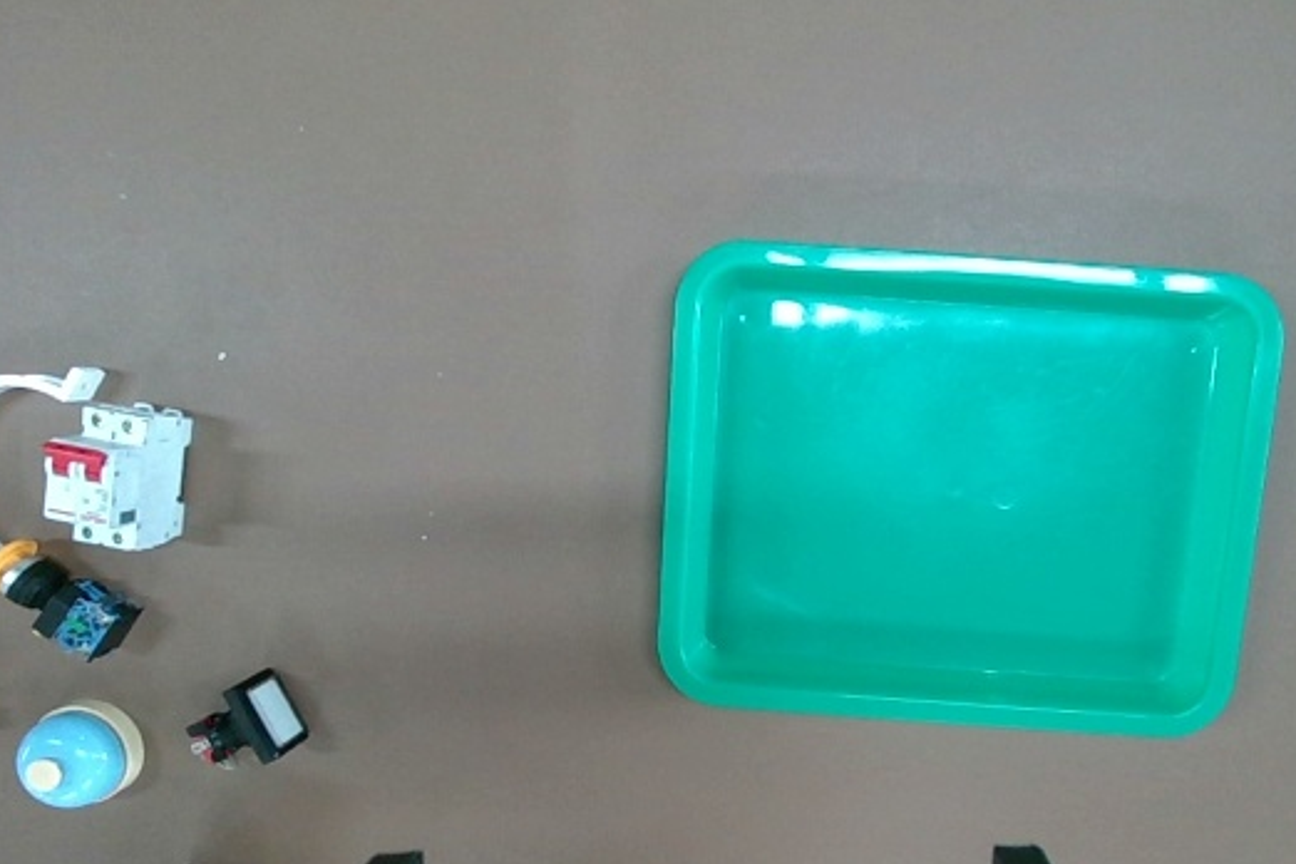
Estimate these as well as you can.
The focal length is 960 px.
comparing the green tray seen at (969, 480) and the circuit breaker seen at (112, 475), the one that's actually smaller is the circuit breaker.
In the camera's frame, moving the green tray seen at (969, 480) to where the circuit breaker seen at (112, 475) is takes 46.8 centimetres to the left, 0.1 centimetres up and 4.9 centimetres back.
